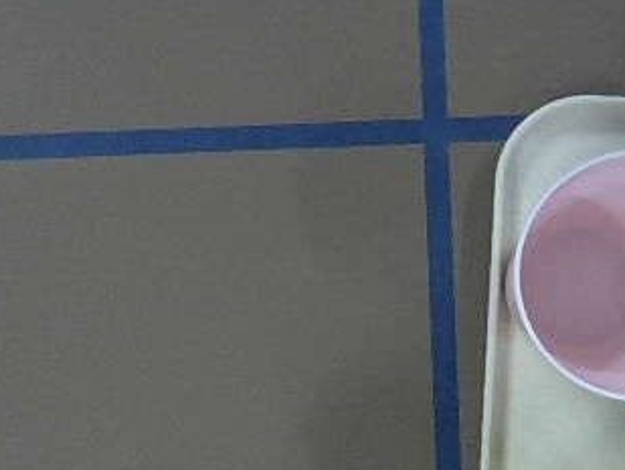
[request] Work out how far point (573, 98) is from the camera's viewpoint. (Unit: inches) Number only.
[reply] 14.4
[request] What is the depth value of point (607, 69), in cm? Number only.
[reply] 37.9
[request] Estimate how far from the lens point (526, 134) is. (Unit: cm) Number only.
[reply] 36.7
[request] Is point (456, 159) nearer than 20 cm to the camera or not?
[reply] nope
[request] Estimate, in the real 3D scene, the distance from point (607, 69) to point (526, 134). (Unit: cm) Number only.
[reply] 4.5
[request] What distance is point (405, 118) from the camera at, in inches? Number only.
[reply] 15.0
